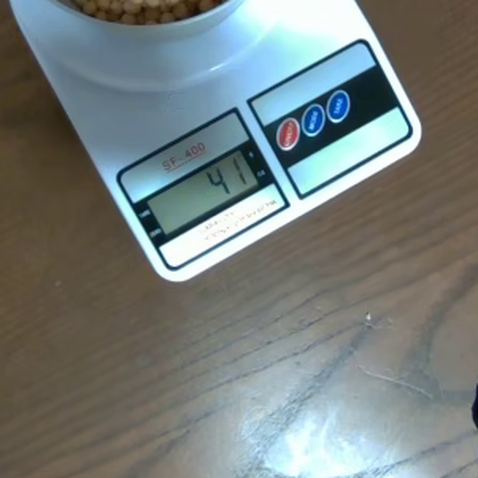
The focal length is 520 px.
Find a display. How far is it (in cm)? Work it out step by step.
Location: (226, 178)
Opposite edges: (155, 218), (248, 167)
Span in the image = sqrt((248 - 155)**2 + (218 - 167)**2) = 106 px
Physical span ~ 5.1 cm
Depth = focal length * physical span / span in the image = 520 * 5.1 / 106 = 25.0 cm
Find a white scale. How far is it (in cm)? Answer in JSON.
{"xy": [240, 116], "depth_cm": 25.1}
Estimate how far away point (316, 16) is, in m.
0.254
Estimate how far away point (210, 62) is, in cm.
23.8
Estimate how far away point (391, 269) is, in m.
0.268
